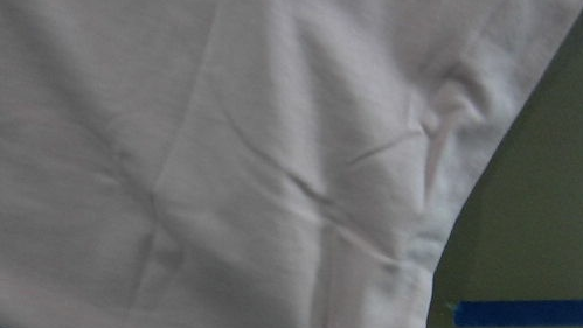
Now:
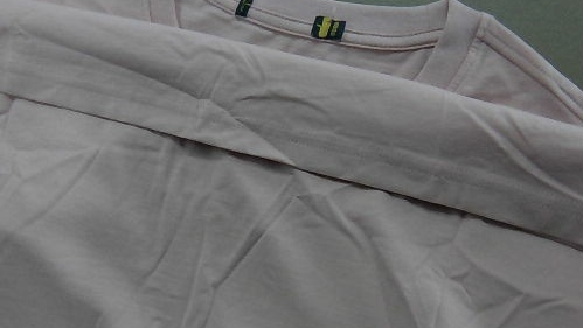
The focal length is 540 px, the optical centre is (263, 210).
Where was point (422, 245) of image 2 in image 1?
out of view
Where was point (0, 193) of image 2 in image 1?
out of view
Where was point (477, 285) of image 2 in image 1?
out of view
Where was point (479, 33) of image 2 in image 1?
out of view
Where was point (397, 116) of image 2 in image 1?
out of view
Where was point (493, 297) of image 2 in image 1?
out of view
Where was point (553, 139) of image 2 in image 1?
out of view
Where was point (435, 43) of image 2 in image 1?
out of view
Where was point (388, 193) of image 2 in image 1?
out of view
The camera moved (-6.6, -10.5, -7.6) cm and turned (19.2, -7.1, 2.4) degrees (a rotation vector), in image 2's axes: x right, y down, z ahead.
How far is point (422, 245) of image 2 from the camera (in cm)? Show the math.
Match in image 1: out of view, so can't triangulate
Estimated depth ≈ 27.3 cm
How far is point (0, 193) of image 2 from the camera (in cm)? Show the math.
Match in image 1: out of view, so can't triangulate
Estimated depth ≈ 32.4 cm
